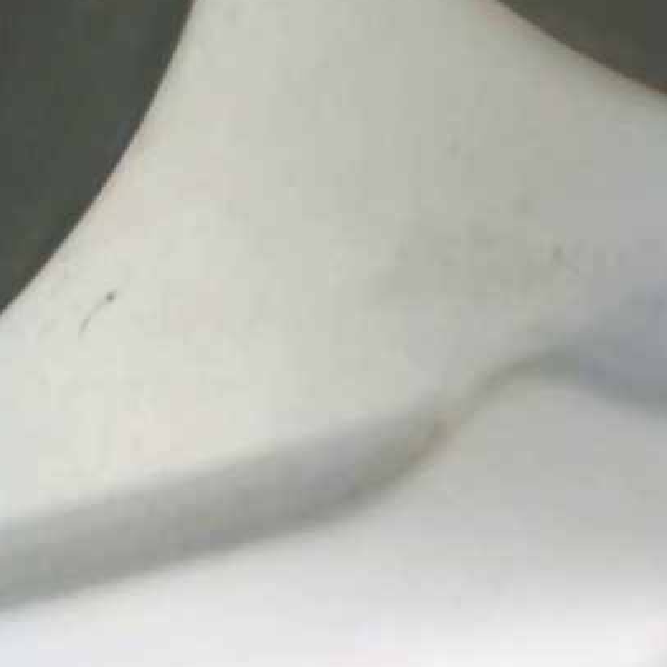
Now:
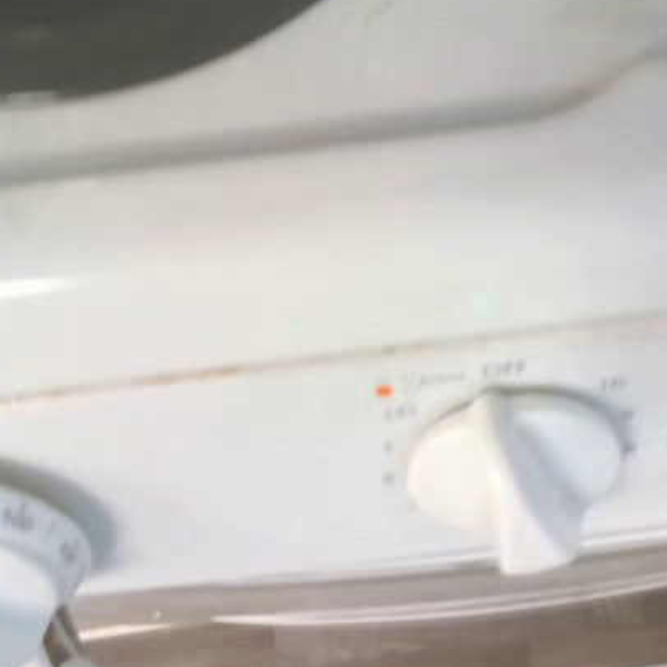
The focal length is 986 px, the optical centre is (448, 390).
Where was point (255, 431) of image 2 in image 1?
out of view
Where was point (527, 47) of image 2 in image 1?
[331, 356]
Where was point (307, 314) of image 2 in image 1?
out of view
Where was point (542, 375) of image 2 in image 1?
out of view
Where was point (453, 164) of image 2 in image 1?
[201, 623]
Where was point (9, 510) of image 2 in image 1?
out of view
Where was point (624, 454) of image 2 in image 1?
out of view
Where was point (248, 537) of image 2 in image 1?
out of view
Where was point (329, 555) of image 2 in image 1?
out of view
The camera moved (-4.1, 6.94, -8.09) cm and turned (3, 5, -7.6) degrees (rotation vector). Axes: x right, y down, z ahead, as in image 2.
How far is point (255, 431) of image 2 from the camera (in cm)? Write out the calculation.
Same point in image 1: out of view, so can't triangulate
Estimated depth ≈ 22.0 cm
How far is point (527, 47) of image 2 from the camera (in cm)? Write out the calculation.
Same point in image 1: (331, 356)
Lens distortion: small
With the camera's turn undone = (331, 356) rotated by (-3, -5, 7.6) degrees = (245, 386)
Disparity in y = 386 - 47 = 339 px
Pixels from centre = 386 - 390 = -4 px
Depth = (focal length * move down - pixels from centre * move ahead) / disparity = (986 * 6.94 - (-4) * (-8.09)) / 339 = (6842.84 - 32.36) / 339 = 6810.48 / 339 = 20.1 cm
